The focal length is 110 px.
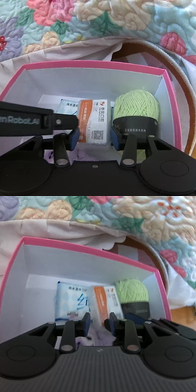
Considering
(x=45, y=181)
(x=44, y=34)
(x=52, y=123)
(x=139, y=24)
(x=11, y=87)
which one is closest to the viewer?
(x=45, y=181)

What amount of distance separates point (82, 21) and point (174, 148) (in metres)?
0.21

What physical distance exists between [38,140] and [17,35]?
0.27 meters

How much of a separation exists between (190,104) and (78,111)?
206mm

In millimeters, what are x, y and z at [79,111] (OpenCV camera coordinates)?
(-31, 23, 188)

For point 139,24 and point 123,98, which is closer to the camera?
point 139,24

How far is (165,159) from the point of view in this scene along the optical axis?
52 millimetres

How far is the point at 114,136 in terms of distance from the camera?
0.361ft

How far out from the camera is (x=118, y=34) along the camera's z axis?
0.17 meters

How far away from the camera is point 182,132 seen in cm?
17.6

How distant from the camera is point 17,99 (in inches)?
7.71

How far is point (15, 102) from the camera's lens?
191mm

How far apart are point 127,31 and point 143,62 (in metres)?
0.09

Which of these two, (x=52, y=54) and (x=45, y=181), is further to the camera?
(x=52, y=54)

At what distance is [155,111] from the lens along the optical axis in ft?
0.51

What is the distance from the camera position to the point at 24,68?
20.5cm

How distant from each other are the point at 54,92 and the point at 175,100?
9.97 inches

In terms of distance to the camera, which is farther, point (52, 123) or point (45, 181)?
point (52, 123)

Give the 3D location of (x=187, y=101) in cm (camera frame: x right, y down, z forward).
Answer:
(16.3, 0.3, 15.6)

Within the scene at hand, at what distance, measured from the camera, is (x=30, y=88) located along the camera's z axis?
23.2 cm

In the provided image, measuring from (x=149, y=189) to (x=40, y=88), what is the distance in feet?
0.95

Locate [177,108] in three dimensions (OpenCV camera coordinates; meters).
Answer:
(0.096, 0.011, 0.111)

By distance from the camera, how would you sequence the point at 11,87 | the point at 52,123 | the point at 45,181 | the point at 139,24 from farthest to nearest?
the point at 11,87
the point at 139,24
the point at 52,123
the point at 45,181
